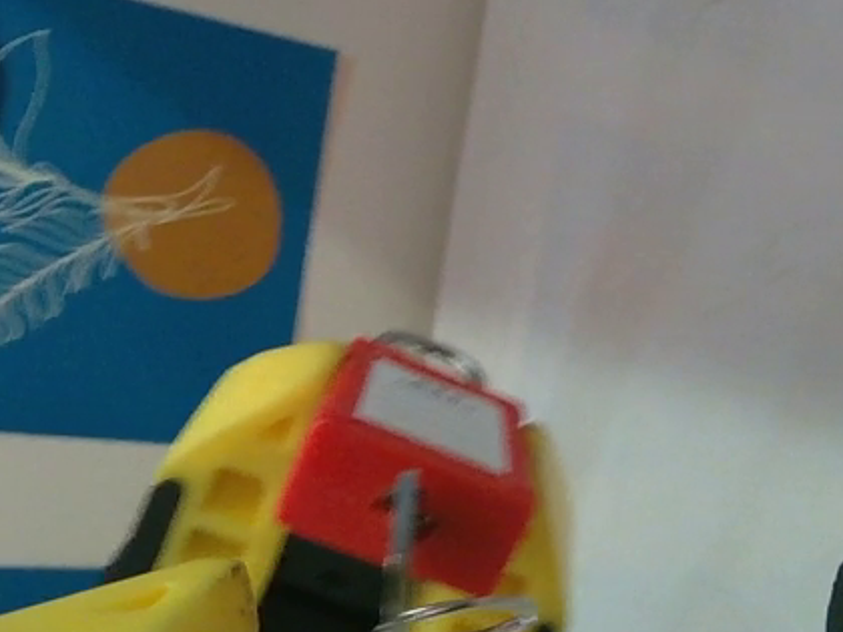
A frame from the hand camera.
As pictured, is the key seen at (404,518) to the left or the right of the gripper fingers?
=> left
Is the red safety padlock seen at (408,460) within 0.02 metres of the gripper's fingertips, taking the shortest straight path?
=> no
